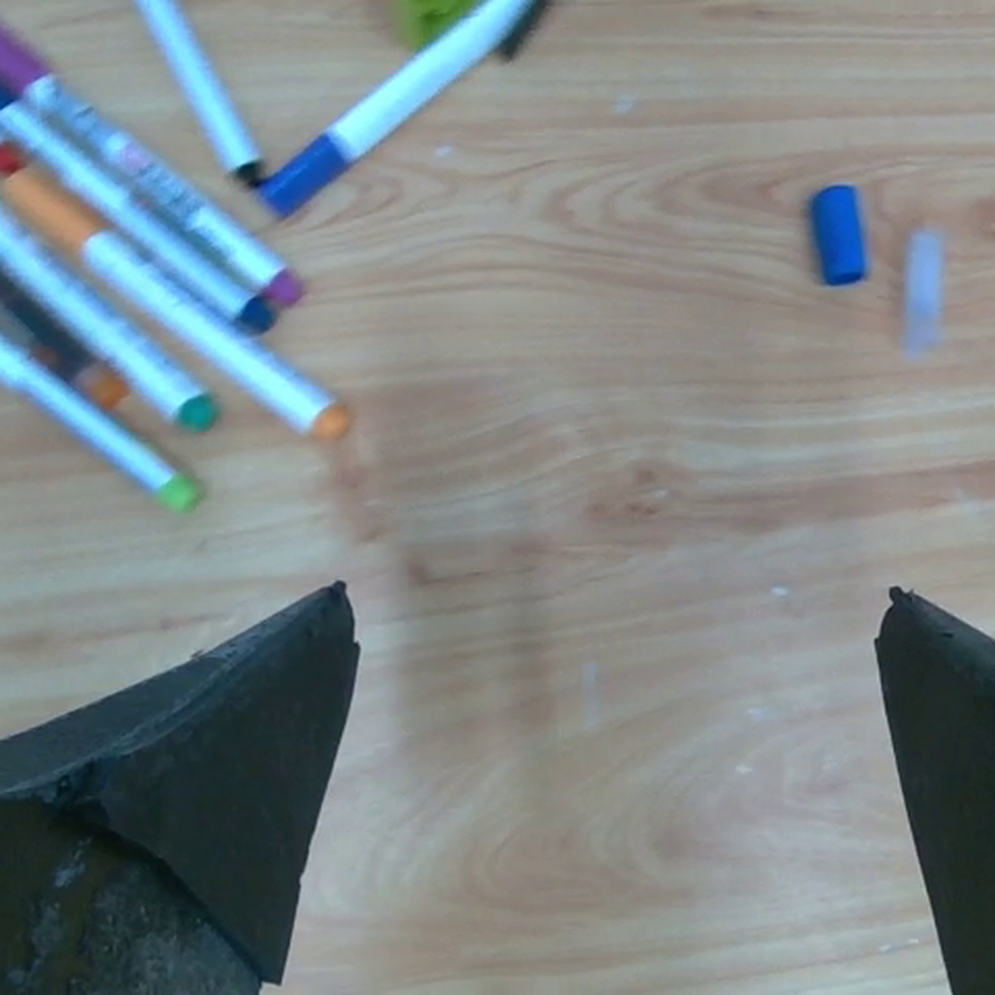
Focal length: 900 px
- Would moving the gripper 30cm in its pointing direction leave it still before the small blue cap at (840, 239)?
- Nope
- Would the gripper still be short of the blue-ended white pen at (291, 191) after advancing 22cm in the direction it points?
- Nope
- Where is the blue-ended white pen at (291, 191) left-right relative to the gripper fingers, and how far in cm?
- 10.5cm left
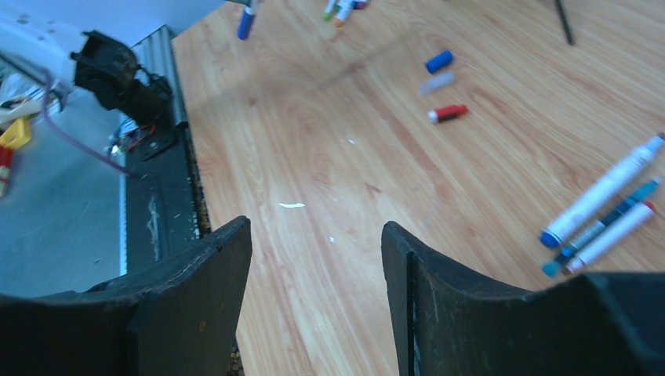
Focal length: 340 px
- Would moving the gripper 3cm in its pointing direction leave it still before the white pen at (638, 215)?
- Yep
- Would the gripper still be short of the dark blue pen cap at (439, 60) after advancing 10cm in the direction it points?
- Yep
- Where is the white pen at (638, 215) left-right relative to the gripper fingers, and how far in cm?
- 25.0cm right
